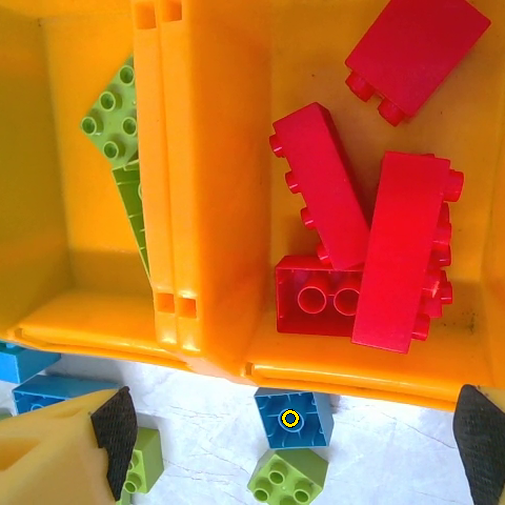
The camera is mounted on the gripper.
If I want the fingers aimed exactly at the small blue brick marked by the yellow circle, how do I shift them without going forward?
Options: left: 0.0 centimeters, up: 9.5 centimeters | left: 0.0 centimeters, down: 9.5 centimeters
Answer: left: 0.0 centimeters, down: 9.5 centimeters
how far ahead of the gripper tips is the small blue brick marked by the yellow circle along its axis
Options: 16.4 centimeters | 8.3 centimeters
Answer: 8.3 centimeters
